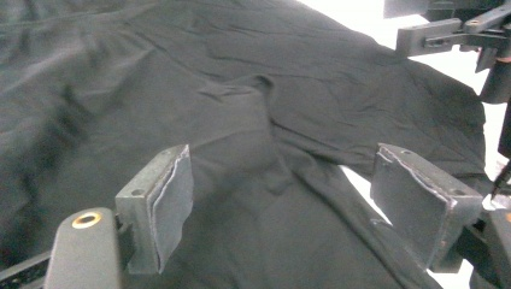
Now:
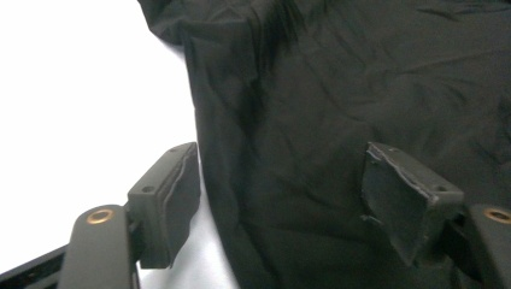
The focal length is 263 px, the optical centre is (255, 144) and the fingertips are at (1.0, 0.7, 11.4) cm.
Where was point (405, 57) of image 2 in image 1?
[194, 135]
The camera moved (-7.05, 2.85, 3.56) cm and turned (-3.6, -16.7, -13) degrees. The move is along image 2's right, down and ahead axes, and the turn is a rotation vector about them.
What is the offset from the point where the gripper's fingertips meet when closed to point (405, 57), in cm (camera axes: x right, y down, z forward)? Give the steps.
Match in image 1: (194, 135)
Lens distortion: small
Without the rotation = (194, 135) rotated by (3.6, 16.7, 13) degrees = (276, 114)
Disparity in x = 276 - 405 = -129 px
Pixels from centre = 276 - 255 = 21 px
Depth = (focal length * move right - pixels from centre * move ahead) / disparity = (263 * (-7.05) - 21 * 3.56) / (-129) = (-1854.15 - 74.76) / (-129) = -1928.91 / (-129) = 15.0 cm
Right of the camera = (x - centre x) * depth / focal length = (405 - 255) * 15.0 / 263 = 8.6 cm
Down from the camera = (y - centre y) * depth / focal length = (57 - 144) * 15.0 / 263 = -5.0 cm
From the fingertips = (right, down, depth) - fingertips = (8.6, -5.0, 15.0) - (1.0, 0.7, 11.4) = (7.6, -5.7, 3.6) cm
Between the fingers? no
